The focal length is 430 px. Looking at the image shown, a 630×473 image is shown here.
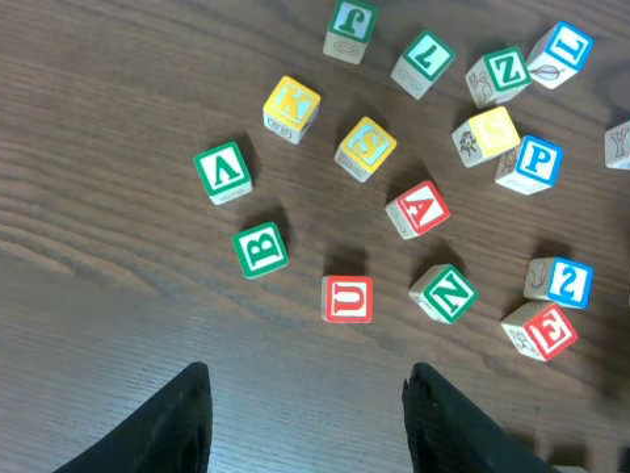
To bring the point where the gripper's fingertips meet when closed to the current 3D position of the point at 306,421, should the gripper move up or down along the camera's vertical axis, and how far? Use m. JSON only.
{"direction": "down", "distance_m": 0.096}

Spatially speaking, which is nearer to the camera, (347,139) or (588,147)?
(347,139)

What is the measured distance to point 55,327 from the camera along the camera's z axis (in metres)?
0.288

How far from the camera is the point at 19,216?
0.294m

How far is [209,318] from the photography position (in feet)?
0.982

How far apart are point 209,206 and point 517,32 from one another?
11.21 inches

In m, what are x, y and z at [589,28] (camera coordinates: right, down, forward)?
(0.228, -0.173, 0.356)

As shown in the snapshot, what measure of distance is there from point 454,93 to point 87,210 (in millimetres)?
290

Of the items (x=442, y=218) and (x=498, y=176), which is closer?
(x=442, y=218)

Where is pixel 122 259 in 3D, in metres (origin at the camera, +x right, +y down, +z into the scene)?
(-0.136, 0.016, 0.298)

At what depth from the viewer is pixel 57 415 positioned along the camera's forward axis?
0.925 ft

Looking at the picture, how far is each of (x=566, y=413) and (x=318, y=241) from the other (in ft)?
0.736

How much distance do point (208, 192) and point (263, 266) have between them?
0.061 m

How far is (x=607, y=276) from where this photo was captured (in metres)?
0.333

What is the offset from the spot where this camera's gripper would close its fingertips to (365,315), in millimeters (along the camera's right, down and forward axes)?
(36, 18, 185)

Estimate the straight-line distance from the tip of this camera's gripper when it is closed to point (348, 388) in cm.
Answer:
22.3

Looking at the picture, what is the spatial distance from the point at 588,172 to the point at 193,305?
0.322 metres

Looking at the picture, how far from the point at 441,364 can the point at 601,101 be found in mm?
250

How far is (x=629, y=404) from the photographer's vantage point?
32.4 centimetres

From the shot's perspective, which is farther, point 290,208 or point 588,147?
point 588,147

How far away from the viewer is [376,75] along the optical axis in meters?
0.332

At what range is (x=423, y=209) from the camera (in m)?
0.292

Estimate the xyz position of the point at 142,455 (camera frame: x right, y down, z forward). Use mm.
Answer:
(-24, 31, 59)

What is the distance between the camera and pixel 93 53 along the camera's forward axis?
0.312 m

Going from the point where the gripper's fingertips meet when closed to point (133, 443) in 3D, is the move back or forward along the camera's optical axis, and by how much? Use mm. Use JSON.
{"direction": "back", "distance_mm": 34}
